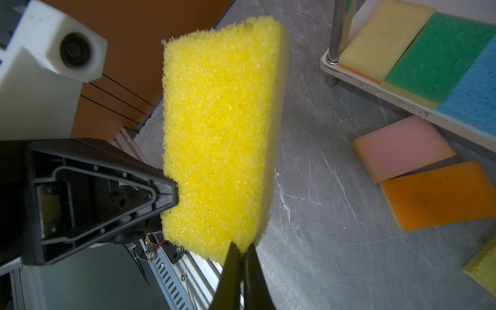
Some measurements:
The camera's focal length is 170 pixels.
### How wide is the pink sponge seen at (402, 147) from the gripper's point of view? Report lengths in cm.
About 7.1 cm, judging by the image.

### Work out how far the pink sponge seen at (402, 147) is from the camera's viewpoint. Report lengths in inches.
10.3 in from the camera.

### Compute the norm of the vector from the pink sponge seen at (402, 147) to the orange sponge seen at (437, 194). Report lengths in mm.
Roughly 71 mm.

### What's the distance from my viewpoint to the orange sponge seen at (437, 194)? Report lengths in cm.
Roughly 24.2 cm.

